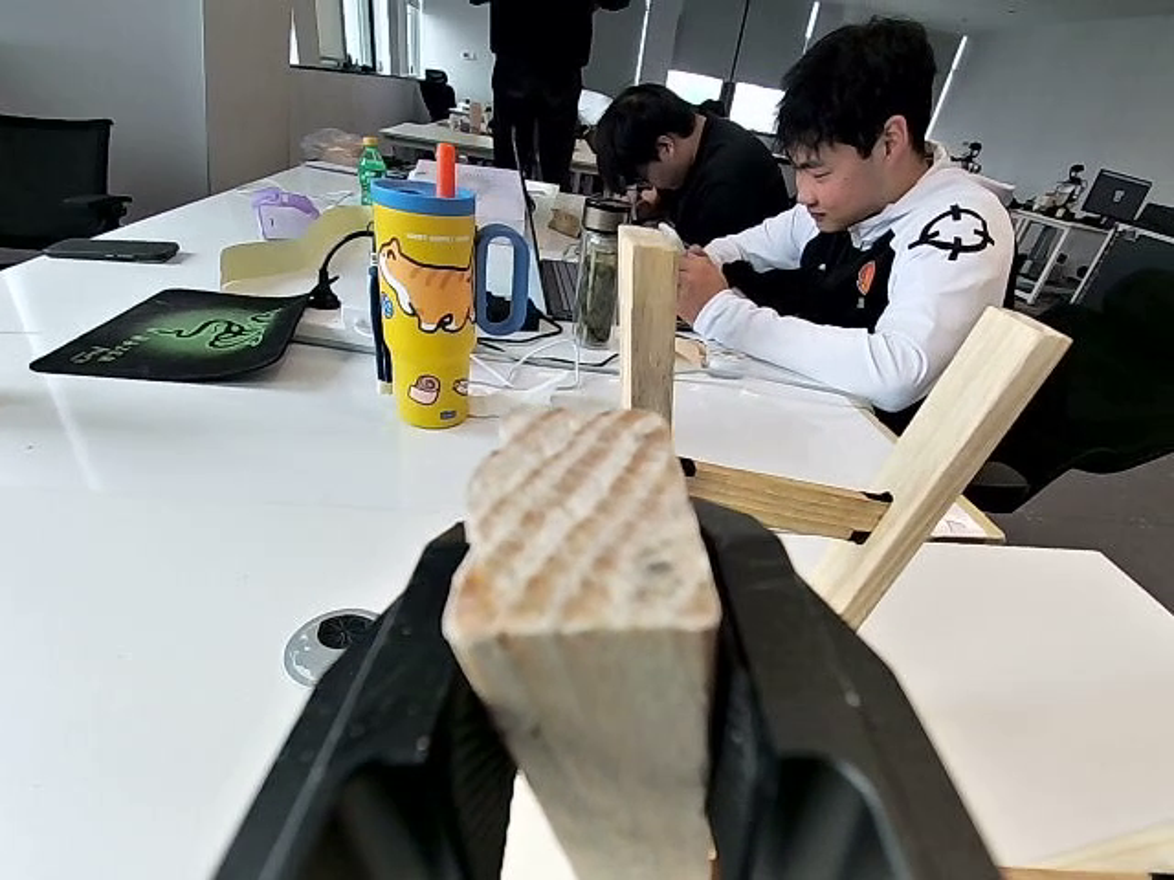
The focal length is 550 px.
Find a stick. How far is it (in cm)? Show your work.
Pixel: (580, 615)
Edges: (452, 645), (714, 645)
Size in pixels = 714 - 452 = 262 px
Actual size ≈ 2.7 cm
Distance from the camera = focal length · actual size / size in pixels = 550 · 2.7 / 262 = 5.7 cm
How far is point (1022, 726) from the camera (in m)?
0.339
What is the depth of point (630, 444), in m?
0.078
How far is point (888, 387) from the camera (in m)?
0.730
